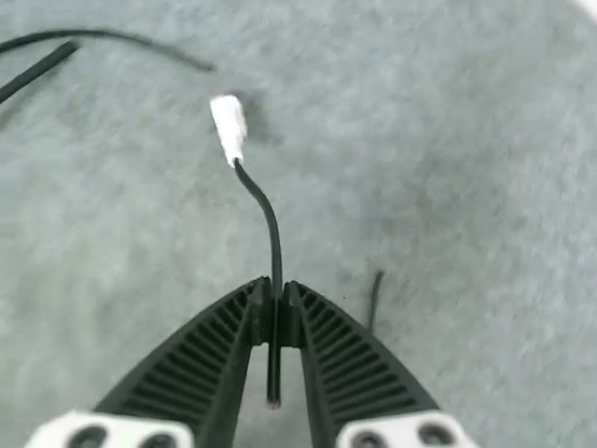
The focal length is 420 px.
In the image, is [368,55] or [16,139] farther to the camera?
[368,55]

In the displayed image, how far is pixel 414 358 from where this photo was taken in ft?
0.950

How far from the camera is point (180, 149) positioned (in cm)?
23.7

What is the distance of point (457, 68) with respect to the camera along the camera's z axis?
0.274 metres

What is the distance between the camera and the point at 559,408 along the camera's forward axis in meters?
0.326

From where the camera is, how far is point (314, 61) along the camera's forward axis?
0.251 m

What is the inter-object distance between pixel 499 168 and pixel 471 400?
0.548 ft

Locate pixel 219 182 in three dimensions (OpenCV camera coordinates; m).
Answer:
(-0.051, -0.024, 0.245)

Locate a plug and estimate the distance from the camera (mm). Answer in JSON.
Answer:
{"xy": [229, 127], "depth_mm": 224}

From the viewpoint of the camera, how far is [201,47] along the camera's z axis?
0.770 feet

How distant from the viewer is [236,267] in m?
0.252

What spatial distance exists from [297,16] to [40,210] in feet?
0.584

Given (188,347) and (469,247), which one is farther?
(469,247)

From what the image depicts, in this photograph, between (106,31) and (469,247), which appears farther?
(469,247)

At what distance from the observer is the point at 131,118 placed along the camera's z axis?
23.0 cm

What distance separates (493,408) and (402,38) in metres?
0.267

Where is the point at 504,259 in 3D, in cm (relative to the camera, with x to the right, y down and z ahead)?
(13.9, 2.5, 29.8)

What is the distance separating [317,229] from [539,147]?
0.554 ft
